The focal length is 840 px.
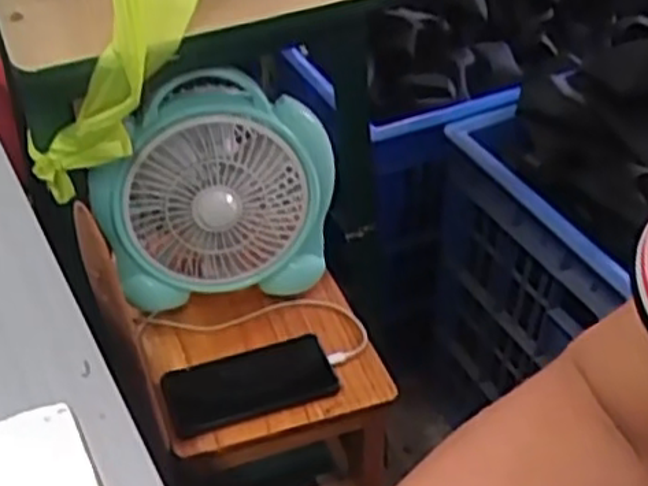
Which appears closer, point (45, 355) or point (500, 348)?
point (45, 355)

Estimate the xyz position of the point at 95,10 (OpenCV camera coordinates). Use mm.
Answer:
(-207, -210, 758)

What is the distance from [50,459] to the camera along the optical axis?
39.2cm

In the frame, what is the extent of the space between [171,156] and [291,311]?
0.21m

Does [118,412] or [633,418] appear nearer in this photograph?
[633,418]

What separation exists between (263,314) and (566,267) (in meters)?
0.33

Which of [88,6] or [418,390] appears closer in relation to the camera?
[88,6]

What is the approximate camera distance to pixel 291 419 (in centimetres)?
79.6

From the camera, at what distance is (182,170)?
2.642ft

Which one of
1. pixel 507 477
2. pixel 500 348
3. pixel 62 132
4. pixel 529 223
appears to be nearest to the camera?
pixel 507 477

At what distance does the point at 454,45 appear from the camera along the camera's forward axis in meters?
1.35

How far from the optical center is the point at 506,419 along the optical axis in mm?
381

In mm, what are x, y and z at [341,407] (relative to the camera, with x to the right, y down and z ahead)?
(17, 158, 804)

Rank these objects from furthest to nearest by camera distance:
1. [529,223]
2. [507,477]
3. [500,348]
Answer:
1. [500,348]
2. [529,223]
3. [507,477]

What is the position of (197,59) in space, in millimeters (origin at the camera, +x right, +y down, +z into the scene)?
(-110, -158, 732)

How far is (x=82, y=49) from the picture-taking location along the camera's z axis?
0.75 m

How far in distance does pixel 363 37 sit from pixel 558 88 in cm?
29.1

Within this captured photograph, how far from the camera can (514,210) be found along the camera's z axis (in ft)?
3.15

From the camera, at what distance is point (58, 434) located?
1.316 ft

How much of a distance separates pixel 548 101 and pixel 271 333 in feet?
1.47

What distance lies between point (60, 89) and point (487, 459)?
48.5 cm

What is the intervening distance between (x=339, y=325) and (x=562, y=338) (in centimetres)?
26.4

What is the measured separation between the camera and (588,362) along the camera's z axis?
1.273 feet
